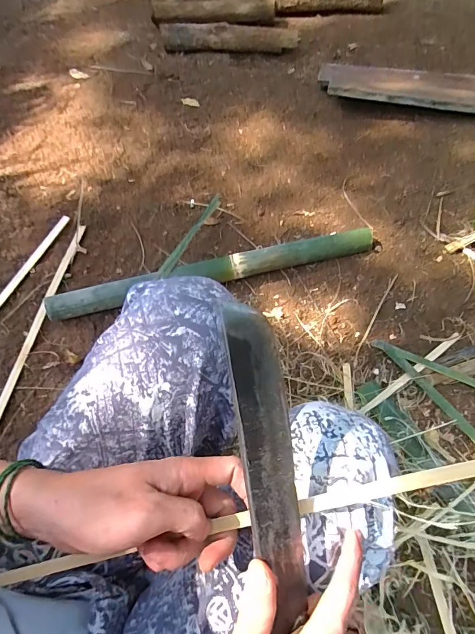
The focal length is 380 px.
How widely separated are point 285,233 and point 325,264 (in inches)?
6.02

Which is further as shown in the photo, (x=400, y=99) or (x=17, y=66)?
(x=17, y=66)

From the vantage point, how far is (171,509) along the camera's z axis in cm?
23.9

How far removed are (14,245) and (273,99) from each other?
3.011 feet

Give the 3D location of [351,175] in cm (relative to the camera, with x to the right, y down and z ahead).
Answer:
(33.1, -40.0, 110.1)

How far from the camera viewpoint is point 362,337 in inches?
32.41

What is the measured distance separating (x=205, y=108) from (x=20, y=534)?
52.26 inches

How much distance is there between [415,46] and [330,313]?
1282 mm

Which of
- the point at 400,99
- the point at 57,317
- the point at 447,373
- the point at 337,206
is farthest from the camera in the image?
the point at 400,99

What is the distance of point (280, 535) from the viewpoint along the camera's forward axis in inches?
9.17

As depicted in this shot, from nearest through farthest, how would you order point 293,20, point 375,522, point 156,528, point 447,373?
point 156,528, point 375,522, point 447,373, point 293,20

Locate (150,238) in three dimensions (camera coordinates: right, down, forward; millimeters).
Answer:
(-226, -202, 1050)

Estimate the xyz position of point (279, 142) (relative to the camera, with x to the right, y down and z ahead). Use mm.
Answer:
(133, -526, 1203)

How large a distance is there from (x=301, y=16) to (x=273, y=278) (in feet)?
4.457

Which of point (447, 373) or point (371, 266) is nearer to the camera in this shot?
point (447, 373)

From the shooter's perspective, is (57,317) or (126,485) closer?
(126,485)

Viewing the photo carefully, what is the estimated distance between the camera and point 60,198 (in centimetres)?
112.4

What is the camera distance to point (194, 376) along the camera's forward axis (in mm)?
323

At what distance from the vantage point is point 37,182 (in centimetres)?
118.3

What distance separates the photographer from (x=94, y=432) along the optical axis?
0.327 metres

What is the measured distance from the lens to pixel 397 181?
1055 millimetres

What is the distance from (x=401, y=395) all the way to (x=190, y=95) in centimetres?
122.5

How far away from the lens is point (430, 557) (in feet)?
1.829
